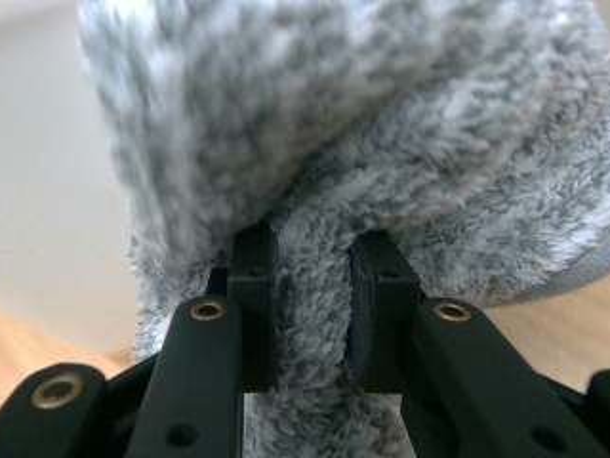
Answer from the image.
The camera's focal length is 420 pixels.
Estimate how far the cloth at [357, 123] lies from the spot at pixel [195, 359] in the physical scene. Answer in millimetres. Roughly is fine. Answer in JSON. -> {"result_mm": 51}
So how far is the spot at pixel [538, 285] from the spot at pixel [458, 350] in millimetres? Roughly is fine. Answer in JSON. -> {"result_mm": 46}
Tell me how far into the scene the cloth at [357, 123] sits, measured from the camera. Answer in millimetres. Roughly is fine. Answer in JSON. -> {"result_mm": 79}
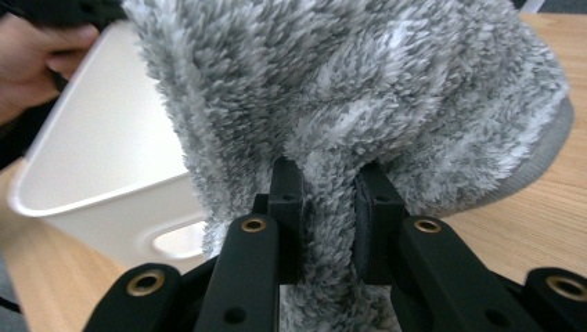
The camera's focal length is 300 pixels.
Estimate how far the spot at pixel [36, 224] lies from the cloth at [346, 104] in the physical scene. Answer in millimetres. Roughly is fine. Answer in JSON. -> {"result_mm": 413}
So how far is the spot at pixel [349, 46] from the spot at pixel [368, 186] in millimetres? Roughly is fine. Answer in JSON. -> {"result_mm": 35}
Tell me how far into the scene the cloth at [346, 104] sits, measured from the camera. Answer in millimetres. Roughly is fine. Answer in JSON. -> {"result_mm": 77}
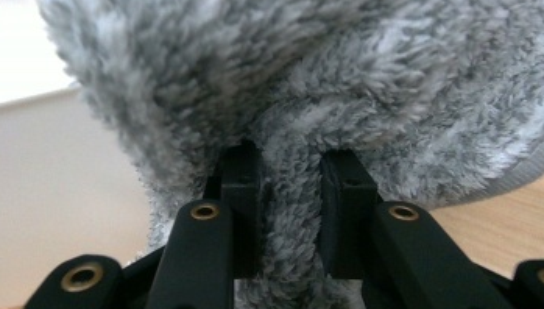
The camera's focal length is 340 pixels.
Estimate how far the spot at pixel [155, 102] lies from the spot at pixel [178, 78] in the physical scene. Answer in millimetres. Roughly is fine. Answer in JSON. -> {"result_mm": 7}
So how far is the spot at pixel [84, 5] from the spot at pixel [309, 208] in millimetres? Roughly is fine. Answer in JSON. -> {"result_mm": 67}
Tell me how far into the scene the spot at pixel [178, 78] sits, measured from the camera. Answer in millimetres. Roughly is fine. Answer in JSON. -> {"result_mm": 68}
